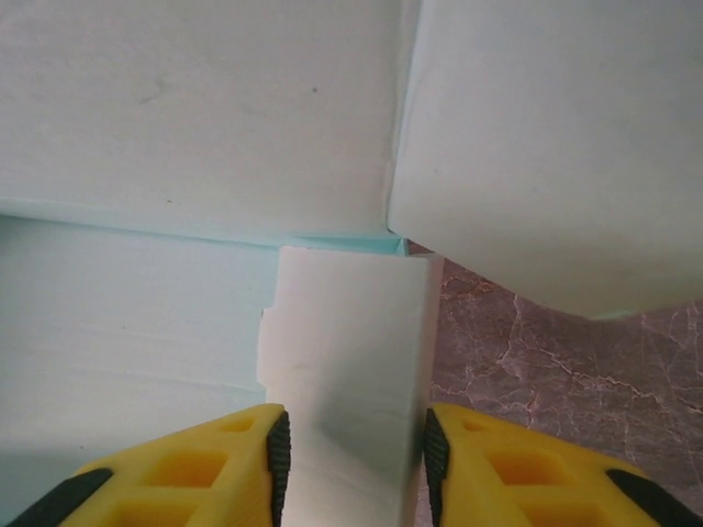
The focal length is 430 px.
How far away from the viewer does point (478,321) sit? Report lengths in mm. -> 224mm
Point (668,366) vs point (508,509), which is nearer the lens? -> Point (508,509)
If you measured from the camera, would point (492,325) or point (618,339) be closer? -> Point (618,339)
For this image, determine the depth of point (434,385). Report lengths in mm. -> 232mm
